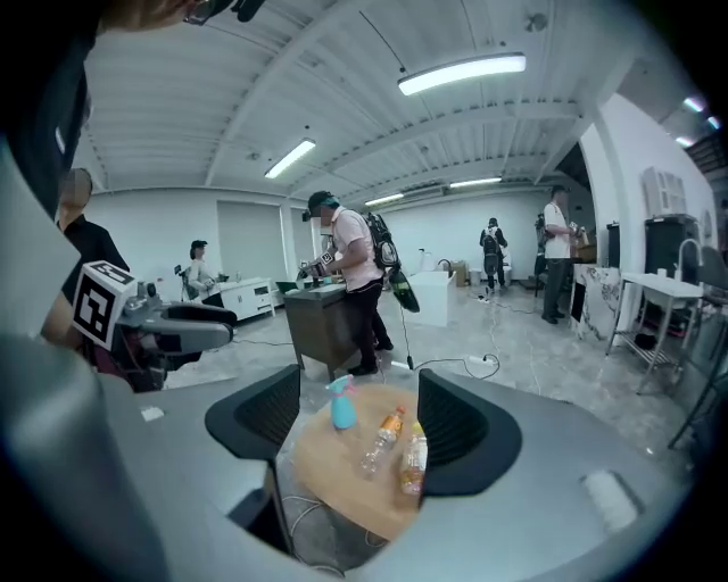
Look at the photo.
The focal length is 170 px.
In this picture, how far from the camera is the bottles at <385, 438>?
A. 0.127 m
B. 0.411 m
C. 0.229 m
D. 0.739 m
B. 0.411 m
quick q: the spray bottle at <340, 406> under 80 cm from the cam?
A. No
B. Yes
B. Yes
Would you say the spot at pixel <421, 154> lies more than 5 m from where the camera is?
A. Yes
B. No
B. No
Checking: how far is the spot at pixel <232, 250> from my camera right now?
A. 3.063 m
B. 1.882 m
A. 3.063 m
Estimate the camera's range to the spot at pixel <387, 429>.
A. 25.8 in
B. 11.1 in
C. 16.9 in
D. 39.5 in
C. 16.9 in
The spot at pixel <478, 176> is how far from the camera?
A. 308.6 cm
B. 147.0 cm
A. 308.6 cm
